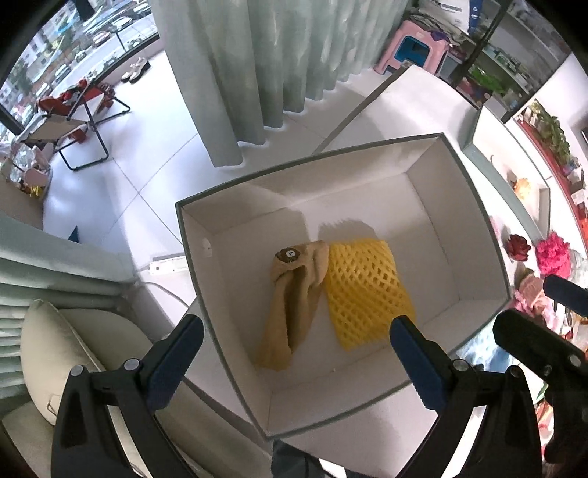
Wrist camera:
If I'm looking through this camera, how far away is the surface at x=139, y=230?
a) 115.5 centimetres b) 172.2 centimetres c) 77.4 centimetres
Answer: c
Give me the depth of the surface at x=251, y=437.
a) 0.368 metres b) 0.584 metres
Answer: b
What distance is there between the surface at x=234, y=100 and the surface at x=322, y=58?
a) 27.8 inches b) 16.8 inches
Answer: b
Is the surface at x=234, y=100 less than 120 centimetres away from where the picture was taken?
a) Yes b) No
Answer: a
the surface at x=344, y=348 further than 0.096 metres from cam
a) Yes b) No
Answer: a
